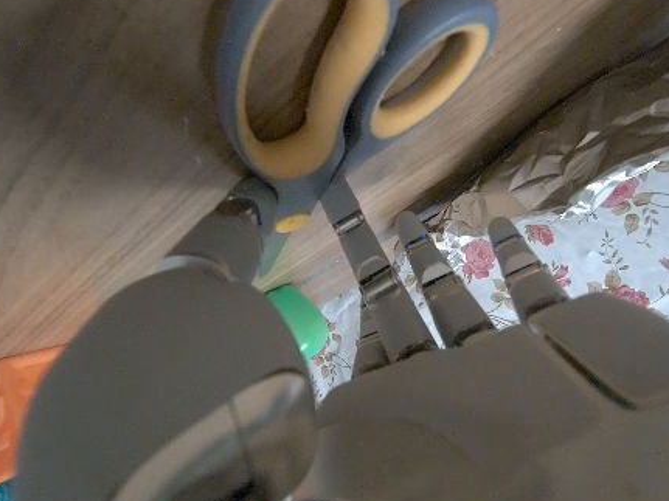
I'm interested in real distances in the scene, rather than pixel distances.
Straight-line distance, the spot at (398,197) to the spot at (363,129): 14 cm.
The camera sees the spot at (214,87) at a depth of 10 cm.
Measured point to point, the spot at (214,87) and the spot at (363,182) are 11 cm apart.
